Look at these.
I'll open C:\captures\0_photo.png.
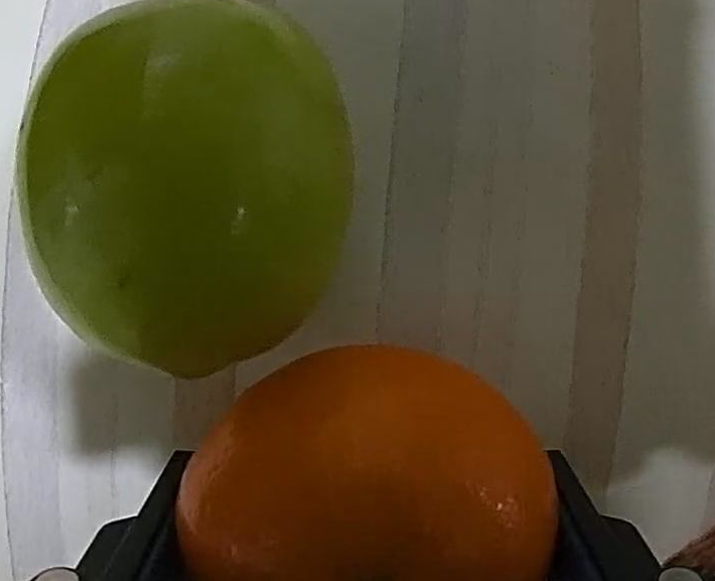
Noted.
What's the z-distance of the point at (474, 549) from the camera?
3.2 inches
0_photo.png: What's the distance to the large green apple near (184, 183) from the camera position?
3.0 inches
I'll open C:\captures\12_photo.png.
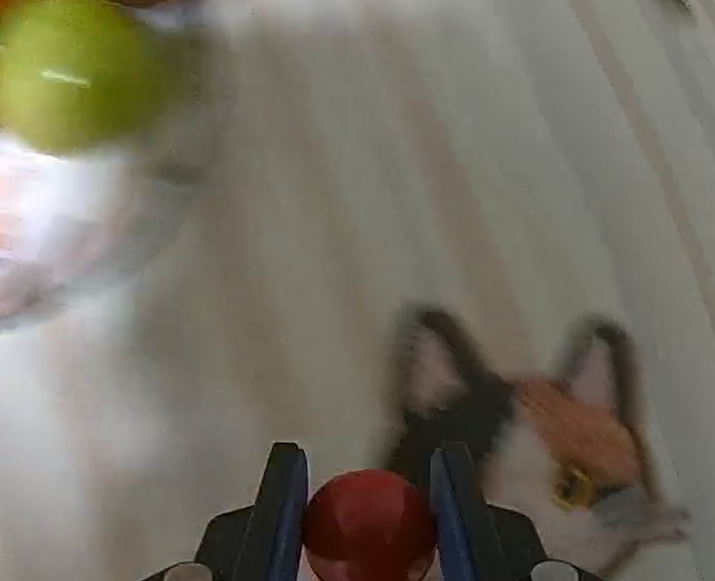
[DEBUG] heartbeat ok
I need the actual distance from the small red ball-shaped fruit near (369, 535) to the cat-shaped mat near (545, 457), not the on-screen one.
6.0 inches
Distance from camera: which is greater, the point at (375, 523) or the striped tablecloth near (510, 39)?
The striped tablecloth near (510, 39)
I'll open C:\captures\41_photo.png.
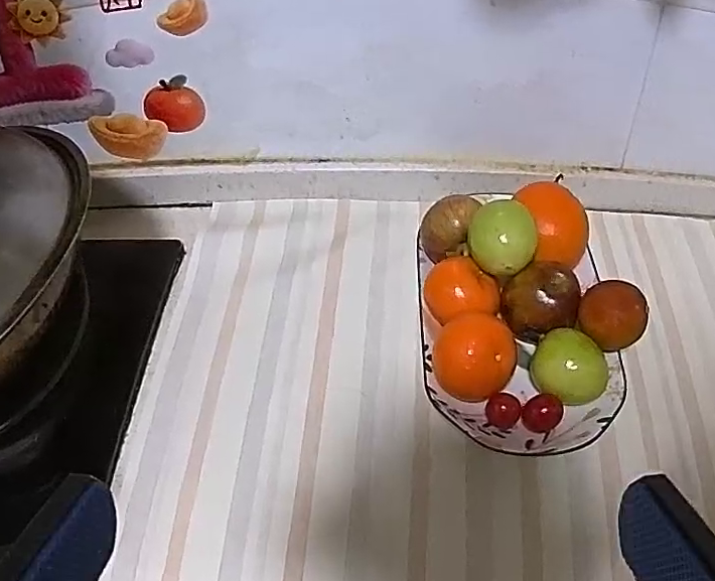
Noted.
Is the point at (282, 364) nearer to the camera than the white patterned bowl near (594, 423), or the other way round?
The white patterned bowl near (594, 423)
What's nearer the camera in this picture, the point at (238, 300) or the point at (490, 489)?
The point at (490, 489)
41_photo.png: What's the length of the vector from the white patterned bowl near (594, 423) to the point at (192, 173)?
18.0 inches
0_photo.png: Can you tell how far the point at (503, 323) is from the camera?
4.9 inches
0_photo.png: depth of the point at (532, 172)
4.9 inches
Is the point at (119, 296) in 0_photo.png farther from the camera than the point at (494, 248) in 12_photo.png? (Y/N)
N
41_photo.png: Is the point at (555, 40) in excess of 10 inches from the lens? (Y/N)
Y
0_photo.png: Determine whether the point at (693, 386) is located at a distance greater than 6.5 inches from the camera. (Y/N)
N
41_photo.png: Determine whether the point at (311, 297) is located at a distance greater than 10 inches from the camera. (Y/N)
Y
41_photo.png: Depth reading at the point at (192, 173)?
24.5 inches
